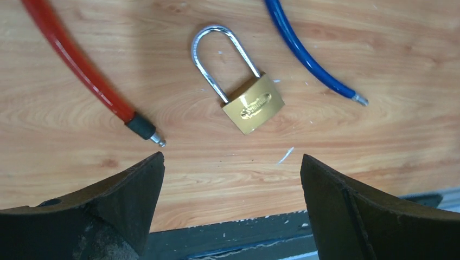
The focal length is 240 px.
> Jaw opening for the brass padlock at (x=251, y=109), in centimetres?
4.7 cm
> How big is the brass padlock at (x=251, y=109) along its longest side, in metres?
0.116 m
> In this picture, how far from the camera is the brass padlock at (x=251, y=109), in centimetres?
25.3 cm
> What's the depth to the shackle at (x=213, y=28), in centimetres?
20.8 cm
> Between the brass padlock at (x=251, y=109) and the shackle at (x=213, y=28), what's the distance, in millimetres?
90 mm
